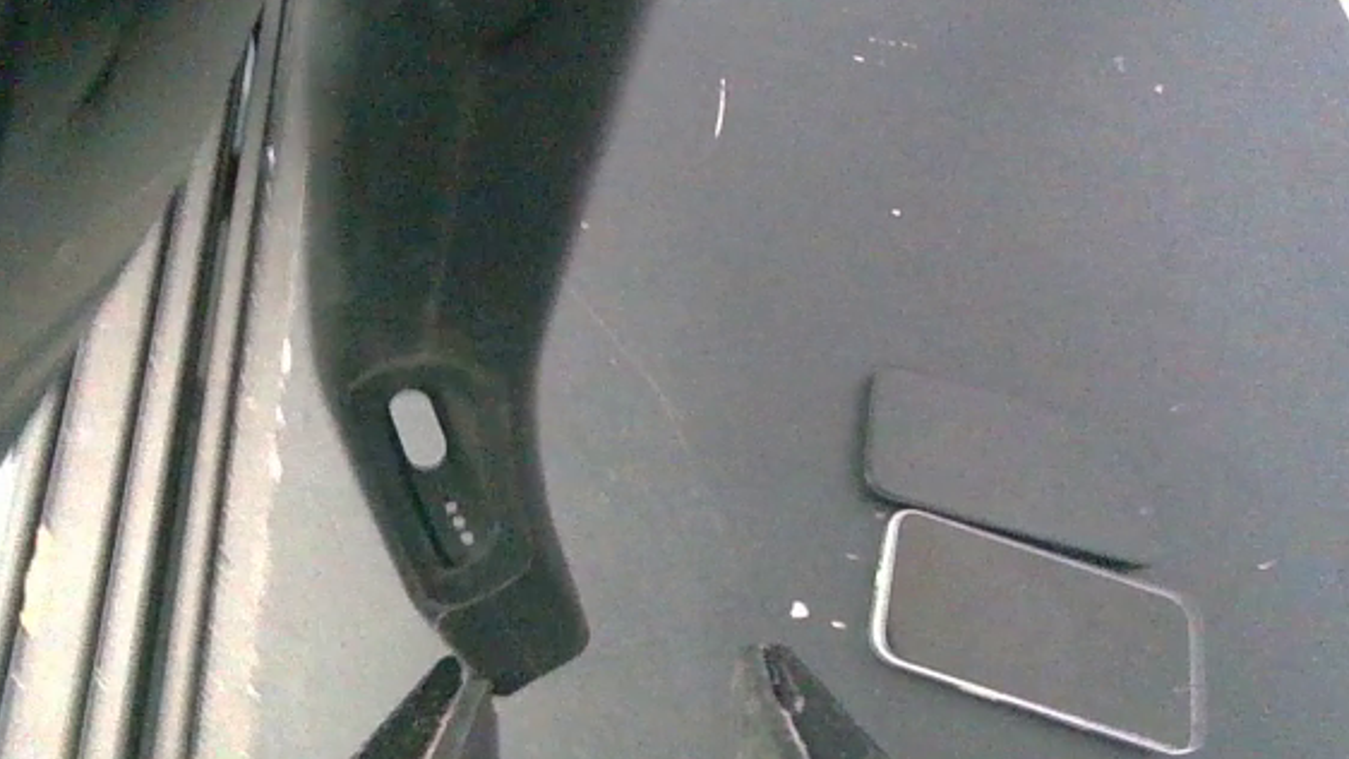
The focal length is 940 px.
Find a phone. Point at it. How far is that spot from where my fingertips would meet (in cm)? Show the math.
Where the fingertips would meet: pixel (617, 697), depth: about 9.6 cm
Phone: pixel (1057, 637), depth: about 41.1 cm
Ahead = object depth - fingertip depth = 41.1 - 9.6 = 31.5 cm
Right of the fingertips: about 20.3 cm
Down from the fingertips: about 8.4 cm
Total distance = sqrt(ahead^2 + right^2 + down^2) = sqrt(31.5^2 + 20.3^2 + 8.4^2) = 38.4 cm
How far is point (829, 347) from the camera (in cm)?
46.5
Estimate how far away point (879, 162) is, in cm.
52.4
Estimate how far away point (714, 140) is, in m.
0.510
